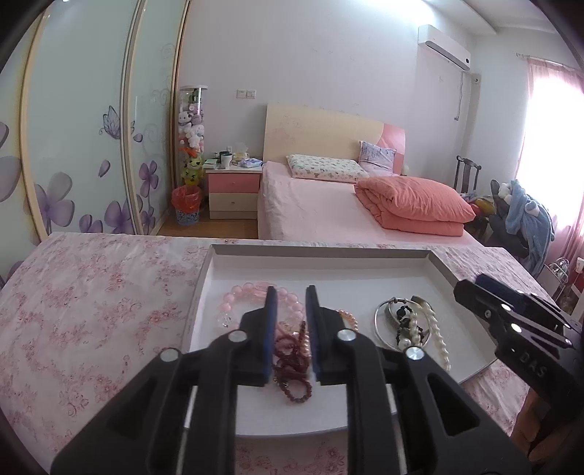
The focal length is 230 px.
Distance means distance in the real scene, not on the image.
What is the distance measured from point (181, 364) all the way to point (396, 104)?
2.622m

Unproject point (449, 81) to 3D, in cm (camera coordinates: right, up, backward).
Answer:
(197.2, 196.0, -173.7)

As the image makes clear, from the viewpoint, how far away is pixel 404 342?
0.626ft

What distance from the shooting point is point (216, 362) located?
0.060 metres

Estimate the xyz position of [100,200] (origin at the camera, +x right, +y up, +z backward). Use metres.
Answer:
(-1.000, 0.201, -0.847)

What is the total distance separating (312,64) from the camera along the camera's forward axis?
1616 millimetres

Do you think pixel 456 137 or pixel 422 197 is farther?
pixel 456 137

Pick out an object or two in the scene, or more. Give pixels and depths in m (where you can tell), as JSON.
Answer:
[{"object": "dark red bead strand", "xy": [292, 362]}, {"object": "tray", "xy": [321, 252], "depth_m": 0.282}]

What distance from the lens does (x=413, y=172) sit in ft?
7.655

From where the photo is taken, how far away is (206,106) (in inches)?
66.30

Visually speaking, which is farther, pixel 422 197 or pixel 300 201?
pixel 300 201

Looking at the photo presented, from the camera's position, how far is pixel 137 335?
0.542 ft

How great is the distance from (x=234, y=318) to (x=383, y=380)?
0.177 meters

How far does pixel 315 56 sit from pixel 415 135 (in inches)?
55.11

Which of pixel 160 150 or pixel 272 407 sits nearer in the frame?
pixel 272 407

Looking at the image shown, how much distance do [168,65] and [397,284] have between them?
7.042 ft

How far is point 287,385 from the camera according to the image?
152 millimetres

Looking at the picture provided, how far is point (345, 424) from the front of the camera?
125 mm
